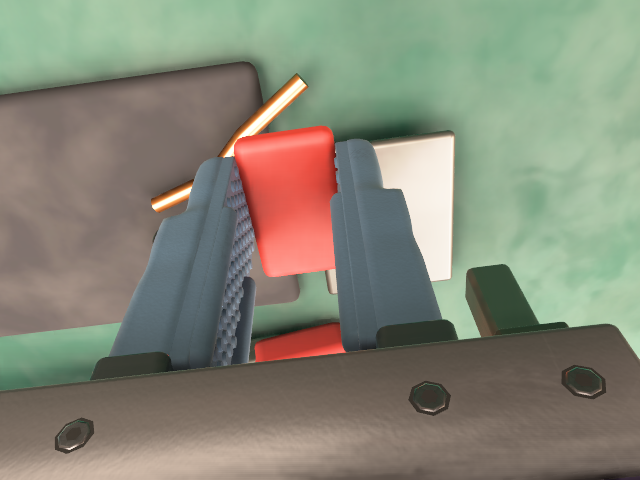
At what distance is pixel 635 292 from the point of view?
321 millimetres

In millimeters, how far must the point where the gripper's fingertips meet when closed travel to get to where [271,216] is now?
10

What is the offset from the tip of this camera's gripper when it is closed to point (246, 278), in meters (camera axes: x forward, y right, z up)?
(-0.017, -0.011, -0.025)

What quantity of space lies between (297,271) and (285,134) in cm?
4.6

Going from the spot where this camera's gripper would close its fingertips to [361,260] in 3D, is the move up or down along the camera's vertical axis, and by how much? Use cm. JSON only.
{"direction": "down", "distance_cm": 1.9}

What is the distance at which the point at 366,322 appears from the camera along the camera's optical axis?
86mm

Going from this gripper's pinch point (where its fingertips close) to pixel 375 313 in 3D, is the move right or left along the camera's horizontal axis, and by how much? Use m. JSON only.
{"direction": "right", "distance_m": 0.017}

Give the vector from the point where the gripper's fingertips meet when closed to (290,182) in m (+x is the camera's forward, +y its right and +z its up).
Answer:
(-0.006, 0.000, 0.002)

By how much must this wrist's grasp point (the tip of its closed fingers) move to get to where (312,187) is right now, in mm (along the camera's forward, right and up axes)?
(-5, 6, 0)

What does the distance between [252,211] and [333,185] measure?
0.082 ft

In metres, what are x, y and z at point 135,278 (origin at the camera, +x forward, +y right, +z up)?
(0.284, -0.101, -0.021)

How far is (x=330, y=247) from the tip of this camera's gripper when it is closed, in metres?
0.022

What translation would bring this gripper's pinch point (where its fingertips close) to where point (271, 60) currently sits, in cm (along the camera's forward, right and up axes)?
(7.7, -1.4, 6.5)

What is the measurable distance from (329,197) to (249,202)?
23 millimetres

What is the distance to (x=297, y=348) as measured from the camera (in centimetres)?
30.3

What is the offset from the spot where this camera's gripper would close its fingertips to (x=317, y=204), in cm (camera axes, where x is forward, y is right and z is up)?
(-0.2, 0.7, -0.4)

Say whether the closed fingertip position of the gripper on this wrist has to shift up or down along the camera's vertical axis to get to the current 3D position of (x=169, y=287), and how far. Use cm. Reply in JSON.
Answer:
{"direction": "down", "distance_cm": 2.4}

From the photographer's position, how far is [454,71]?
0.775ft

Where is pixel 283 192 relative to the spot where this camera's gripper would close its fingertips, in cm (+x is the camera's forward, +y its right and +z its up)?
(-0.5, -0.2, -0.1)

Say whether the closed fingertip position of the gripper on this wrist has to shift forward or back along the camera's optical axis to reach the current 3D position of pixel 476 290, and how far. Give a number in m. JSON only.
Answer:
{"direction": "forward", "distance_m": 0.051}
